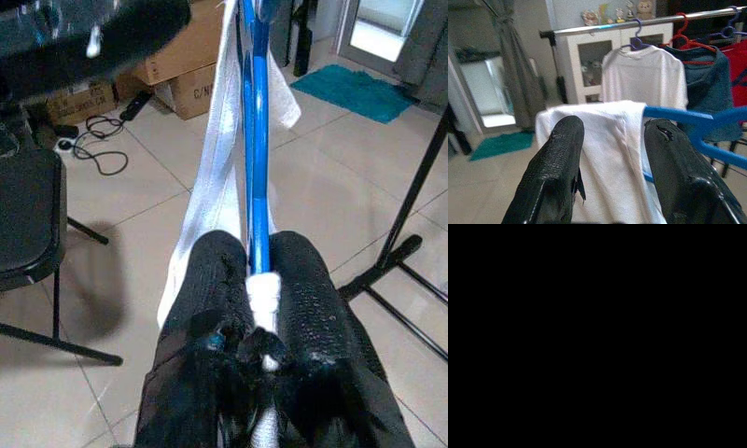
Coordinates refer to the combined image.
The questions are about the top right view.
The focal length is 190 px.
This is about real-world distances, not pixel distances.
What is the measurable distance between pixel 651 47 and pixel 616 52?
0.15m

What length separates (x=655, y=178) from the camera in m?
0.08

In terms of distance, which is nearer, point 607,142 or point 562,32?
point 607,142

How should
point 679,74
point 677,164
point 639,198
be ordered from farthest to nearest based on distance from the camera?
point 679,74
point 639,198
point 677,164

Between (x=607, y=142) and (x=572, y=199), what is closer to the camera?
(x=572, y=199)

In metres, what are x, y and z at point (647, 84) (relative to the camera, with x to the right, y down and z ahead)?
(0.189, -0.109, 0.727)

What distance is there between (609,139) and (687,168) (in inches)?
5.18

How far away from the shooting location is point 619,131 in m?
0.19

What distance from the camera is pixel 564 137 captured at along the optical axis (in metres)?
0.08

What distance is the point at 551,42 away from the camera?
685mm

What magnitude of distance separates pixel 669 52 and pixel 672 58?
12.2 centimetres

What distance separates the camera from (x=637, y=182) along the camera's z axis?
0.609 ft

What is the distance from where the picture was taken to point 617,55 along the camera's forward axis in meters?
0.77

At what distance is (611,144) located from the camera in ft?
0.63

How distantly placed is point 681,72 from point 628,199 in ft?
1.82

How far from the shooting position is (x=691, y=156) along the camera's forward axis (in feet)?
0.21

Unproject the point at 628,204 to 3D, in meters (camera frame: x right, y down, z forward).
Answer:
(0.029, 0.092, 0.188)
